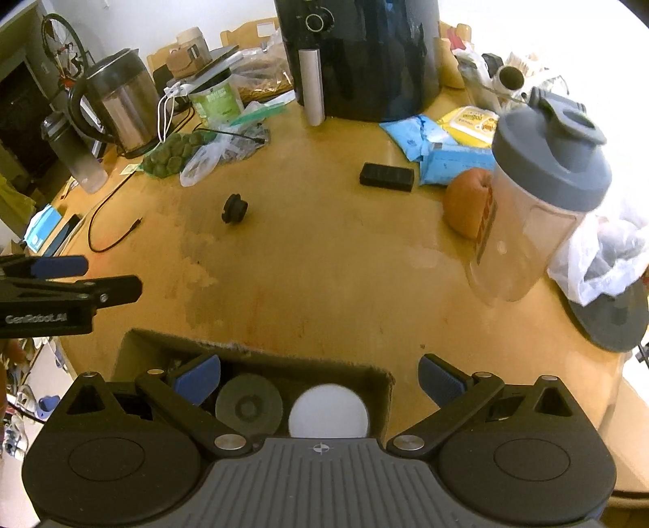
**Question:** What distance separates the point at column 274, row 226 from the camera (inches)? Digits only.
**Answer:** 14.6

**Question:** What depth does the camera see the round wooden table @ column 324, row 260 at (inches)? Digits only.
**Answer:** 13.1

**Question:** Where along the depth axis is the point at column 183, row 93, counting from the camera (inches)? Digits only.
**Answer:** 16.8

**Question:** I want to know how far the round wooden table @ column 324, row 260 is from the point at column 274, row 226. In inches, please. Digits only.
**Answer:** 3.4

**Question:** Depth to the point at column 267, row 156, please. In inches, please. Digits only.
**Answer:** 18.0

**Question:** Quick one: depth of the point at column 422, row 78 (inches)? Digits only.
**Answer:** 15.5

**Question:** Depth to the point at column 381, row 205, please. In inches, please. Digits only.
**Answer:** 14.2

